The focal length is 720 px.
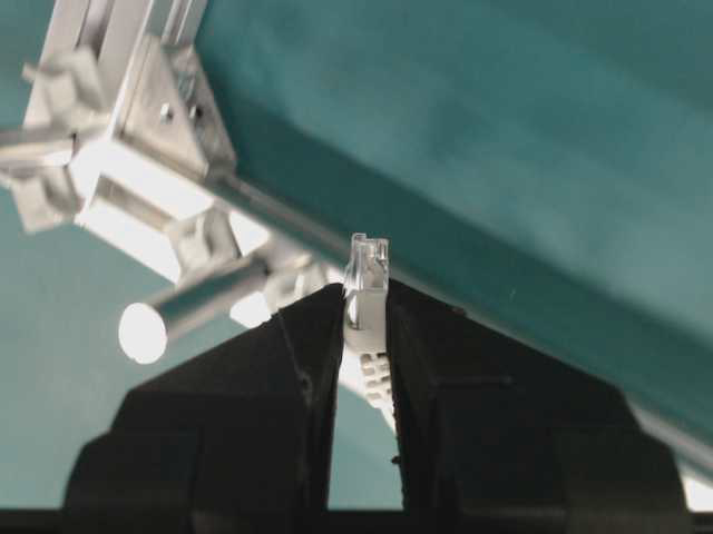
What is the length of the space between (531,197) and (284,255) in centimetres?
7.1

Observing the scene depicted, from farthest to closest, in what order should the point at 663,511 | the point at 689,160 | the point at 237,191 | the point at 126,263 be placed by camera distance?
1. the point at 126,263
2. the point at 237,191
3. the point at 689,160
4. the point at 663,511

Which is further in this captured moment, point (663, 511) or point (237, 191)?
point (237, 191)

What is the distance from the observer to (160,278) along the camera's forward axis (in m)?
0.254

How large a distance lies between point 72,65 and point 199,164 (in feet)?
0.149

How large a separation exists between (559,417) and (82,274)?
22.4cm

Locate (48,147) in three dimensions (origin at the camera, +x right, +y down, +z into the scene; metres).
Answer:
(-0.086, -0.037, 0.205)

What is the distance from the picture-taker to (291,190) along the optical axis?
23.0cm

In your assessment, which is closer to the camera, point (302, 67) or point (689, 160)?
point (689, 160)

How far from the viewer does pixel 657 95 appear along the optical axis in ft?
0.616

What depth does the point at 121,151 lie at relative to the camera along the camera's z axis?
0.214m

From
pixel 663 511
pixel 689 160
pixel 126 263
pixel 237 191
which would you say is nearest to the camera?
pixel 663 511

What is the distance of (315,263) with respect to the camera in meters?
0.194

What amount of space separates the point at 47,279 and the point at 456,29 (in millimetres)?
175

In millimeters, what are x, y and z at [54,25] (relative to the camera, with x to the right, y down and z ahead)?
(-86, -73, 208)

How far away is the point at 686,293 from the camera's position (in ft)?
0.641

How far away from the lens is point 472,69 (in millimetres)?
203

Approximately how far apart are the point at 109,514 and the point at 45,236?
0.735ft

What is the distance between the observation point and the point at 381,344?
0.507 ft

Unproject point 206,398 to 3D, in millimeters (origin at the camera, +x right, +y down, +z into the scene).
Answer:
(-16, 14, 82)

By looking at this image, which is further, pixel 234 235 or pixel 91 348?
pixel 91 348

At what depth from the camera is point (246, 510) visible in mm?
67

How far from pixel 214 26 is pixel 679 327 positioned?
0.539 feet
